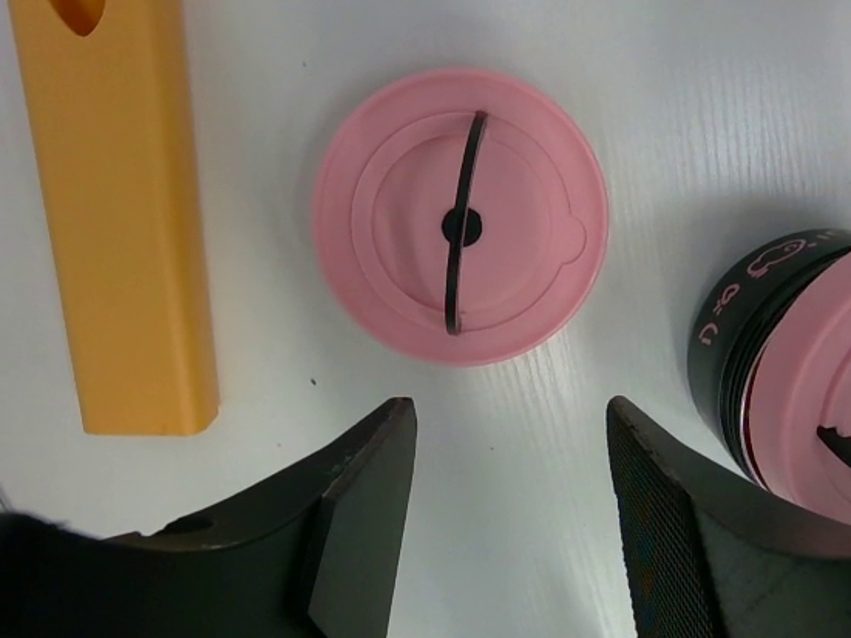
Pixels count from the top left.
Q1. Suppose the orange bar seen at (98,23) is moved to where the pink lid seen at (386,189) now sits. Which way does it go in the image, right or left?
a. right
b. left
A1. a

Q2. If this photo were rotated 180 degrees, would the orange bar seen at (98,23) end up to the left or right of the pink lid seen at (386,189)?
a. right
b. left
A2. a

